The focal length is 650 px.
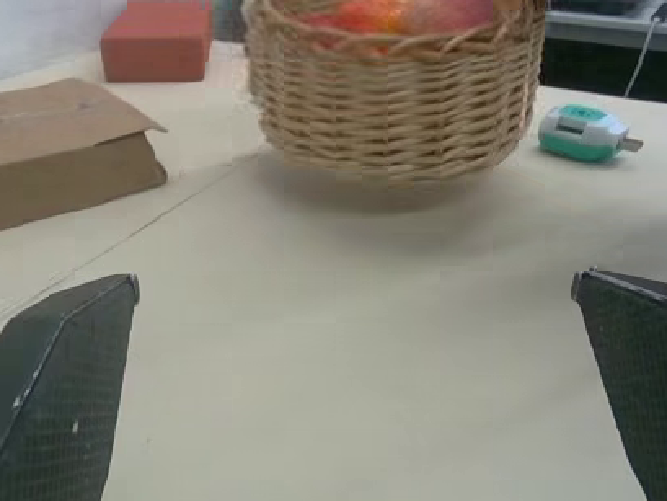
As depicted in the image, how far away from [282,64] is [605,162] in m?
0.31

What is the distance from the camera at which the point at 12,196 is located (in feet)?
1.34

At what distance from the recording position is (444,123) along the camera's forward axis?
39.0cm

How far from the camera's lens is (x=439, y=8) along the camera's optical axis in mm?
427

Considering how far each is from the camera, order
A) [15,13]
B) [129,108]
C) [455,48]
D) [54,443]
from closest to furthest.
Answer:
[54,443] < [455,48] < [129,108] < [15,13]

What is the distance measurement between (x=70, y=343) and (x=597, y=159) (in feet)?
1.74

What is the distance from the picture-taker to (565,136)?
538mm

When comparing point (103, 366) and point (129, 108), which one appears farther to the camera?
point (129, 108)

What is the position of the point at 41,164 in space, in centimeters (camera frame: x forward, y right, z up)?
(41.3, -19.3, 5.7)

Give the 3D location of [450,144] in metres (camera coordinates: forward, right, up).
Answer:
(0.397, 0.070, 0.064)

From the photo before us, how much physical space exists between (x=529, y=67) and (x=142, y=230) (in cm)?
26.6

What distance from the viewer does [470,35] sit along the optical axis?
1.196 ft

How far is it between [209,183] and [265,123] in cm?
7.1

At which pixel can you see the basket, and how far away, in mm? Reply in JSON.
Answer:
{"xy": [398, 98], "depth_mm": 377}

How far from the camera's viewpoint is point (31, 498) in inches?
2.38

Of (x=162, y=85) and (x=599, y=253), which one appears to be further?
(x=162, y=85)

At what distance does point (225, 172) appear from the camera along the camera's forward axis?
1.659 ft

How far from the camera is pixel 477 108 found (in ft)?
1.29
